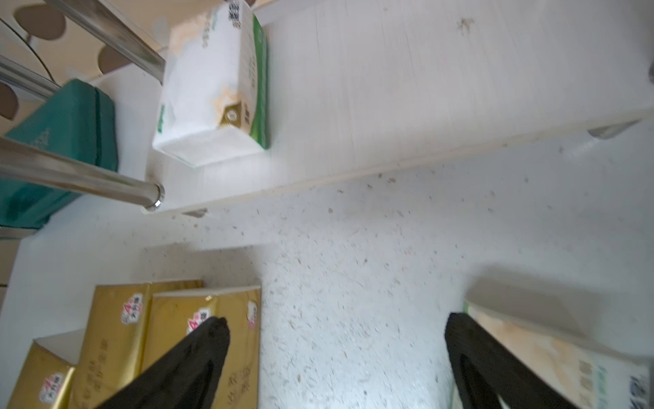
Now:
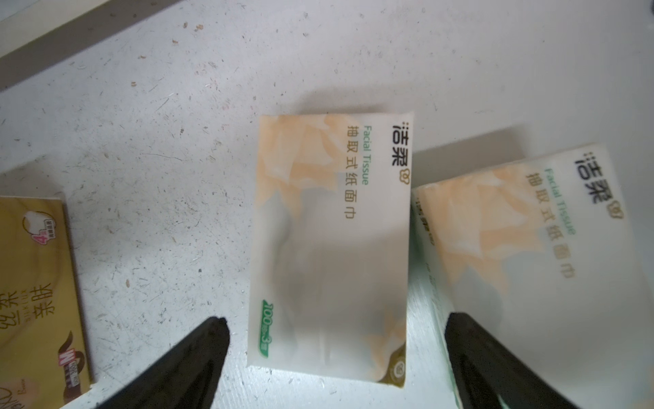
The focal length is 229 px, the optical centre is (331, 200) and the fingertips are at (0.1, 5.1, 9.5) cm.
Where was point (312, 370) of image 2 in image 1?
out of view
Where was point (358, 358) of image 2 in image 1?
out of view
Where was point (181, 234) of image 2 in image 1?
[352, 351]
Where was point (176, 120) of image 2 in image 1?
[361, 250]
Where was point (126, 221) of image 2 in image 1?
[307, 322]
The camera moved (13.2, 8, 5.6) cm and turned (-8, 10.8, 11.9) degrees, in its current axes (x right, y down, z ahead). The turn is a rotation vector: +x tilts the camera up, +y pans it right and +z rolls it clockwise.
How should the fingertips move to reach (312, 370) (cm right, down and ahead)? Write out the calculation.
In image 1: out of view, so can't triangulate
Depth by eye ≈ 12.6 cm
Right of the camera ≈ -1.1 cm
Down from the camera ≈ 8.7 cm
From the fingertips = (right, down, depth) - fingertips = (-1.1, 8.7, 12.6) - (0.1, 5.1, 9.5) = (-1.2, 3.6, 3.1) cm
Between the fingers? no
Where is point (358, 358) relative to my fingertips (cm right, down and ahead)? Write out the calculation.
In image 1: out of view, so can't triangulate
Depth by eye ≈ 12.3 cm
Right of the camera ≈ 1.5 cm
Down from the camera ≈ 7.9 cm
From the fingertips = (right, down, depth) - fingertips = (1.5, 7.9, 12.3) - (0.1, 5.1, 9.5) = (1.4, 2.8, 2.8) cm
Between the fingers? no
